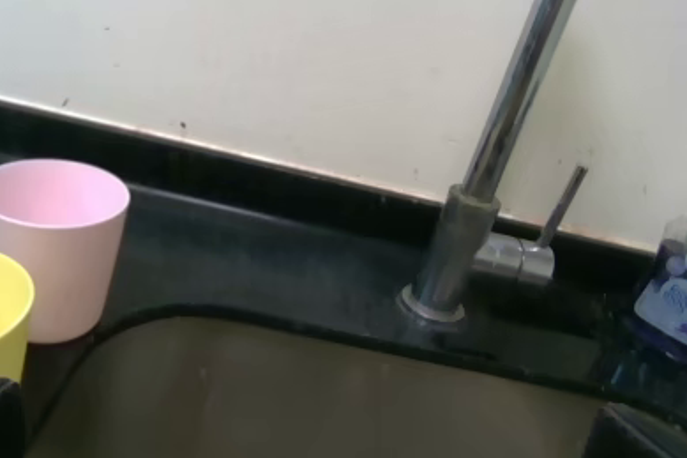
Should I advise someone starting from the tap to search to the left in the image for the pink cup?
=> Yes
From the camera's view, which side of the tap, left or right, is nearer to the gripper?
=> Left
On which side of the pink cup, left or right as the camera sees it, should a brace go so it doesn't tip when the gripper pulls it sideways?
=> Right
